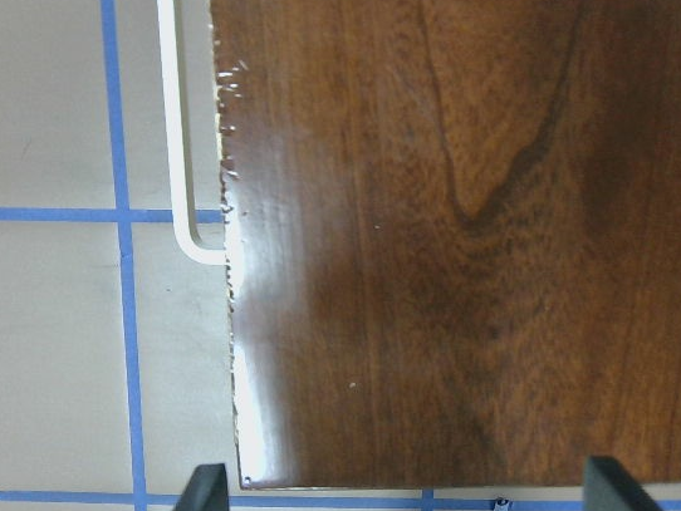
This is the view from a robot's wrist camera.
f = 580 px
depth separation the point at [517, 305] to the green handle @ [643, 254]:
green handle not found
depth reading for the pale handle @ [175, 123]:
285 mm
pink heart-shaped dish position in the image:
pink heart-shaped dish not visible
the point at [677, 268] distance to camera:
232 mm
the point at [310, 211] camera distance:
231 mm
